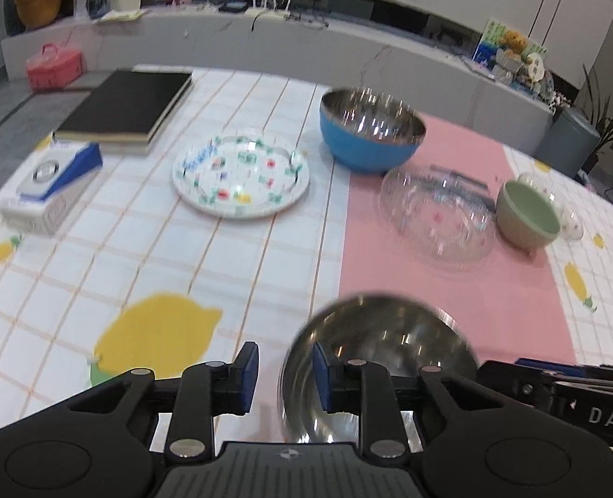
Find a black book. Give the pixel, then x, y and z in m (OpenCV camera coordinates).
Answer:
(127,109), at (-0.233, -0.189, 0.380)

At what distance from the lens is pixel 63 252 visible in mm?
260

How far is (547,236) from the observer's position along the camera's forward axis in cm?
32.9

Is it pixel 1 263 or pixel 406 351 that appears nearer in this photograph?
pixel 406 351

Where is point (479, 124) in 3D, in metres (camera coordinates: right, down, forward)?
(0.866, -0.629, 1.469)

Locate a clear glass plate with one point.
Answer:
(437,212)

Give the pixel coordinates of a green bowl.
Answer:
[526, 212]

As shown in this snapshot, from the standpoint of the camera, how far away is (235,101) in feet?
1.549

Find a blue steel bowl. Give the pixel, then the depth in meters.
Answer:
[372,138], 0.338 meters

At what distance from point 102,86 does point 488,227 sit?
23.00 inches

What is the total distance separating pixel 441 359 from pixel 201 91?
1.628 feet

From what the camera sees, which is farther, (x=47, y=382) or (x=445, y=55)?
(x=445, y=55)

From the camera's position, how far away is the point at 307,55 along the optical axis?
133.7 cm

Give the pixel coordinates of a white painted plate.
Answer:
[240, 175]

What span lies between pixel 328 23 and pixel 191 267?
1482 millimetres

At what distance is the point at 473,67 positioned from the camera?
4.434 feet

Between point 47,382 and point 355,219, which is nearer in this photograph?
point 47,382

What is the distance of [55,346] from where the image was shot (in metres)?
0.207

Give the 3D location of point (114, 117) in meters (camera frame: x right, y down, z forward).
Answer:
(-0.243, -0.174, 0.365)

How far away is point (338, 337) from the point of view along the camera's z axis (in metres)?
0.191

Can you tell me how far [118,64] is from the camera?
4.436 feet

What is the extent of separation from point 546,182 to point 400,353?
0.554 m
